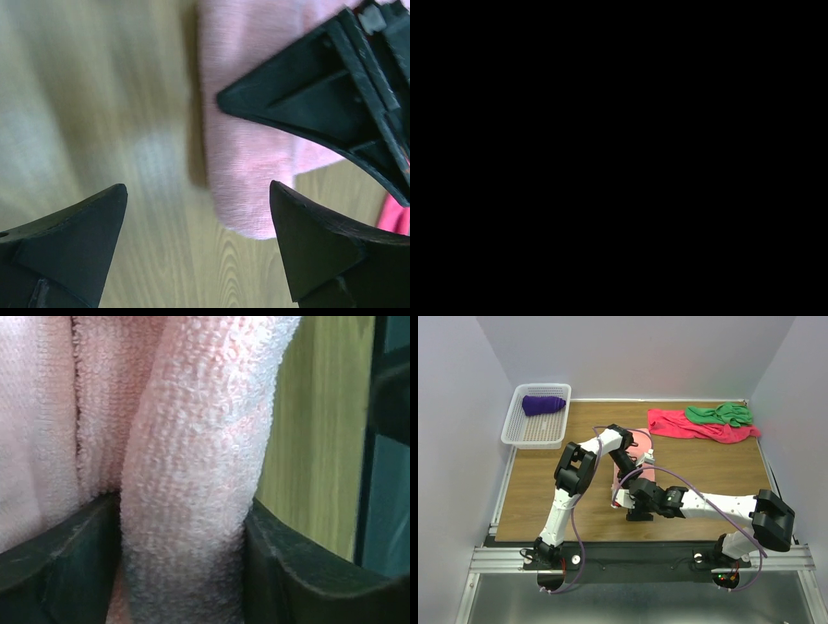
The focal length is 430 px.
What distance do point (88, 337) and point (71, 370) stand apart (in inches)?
0.41

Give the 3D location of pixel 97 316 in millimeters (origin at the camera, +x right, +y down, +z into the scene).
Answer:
(-29, -42, 113)

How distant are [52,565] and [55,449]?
47mm

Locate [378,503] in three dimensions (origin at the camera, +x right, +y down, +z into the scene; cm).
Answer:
(13.2, 2.5, 33.0)

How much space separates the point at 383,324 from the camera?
269 mm

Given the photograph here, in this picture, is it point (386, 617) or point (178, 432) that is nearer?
point (386, 617)

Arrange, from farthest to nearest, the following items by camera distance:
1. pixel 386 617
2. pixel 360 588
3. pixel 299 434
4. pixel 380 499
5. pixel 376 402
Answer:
pixel 380 499, pixel 299 434, pixel 376 402, pixel 360 588, pixel 386 617

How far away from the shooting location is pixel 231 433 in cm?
10.5

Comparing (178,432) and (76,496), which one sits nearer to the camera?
(178,432)

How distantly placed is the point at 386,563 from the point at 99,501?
0.314m

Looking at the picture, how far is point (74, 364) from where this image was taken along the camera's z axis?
119 millimetres

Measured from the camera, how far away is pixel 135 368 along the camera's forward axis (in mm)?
118

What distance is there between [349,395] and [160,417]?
0.626 ft

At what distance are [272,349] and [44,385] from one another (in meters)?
0.062

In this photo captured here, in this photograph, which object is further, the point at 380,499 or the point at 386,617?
the point at 380,499

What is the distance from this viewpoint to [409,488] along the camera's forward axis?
36.1 cm

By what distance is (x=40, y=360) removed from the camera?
11.2 cm

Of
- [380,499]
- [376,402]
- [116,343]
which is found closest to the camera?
[376,402]

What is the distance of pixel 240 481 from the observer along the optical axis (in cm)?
11.2

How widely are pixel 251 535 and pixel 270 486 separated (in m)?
0.125

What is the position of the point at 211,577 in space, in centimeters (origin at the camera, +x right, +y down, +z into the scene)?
(0.2, 2.9, 11.8)

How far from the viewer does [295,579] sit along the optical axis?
0.071 m

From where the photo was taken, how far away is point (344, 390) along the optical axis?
0.257 m
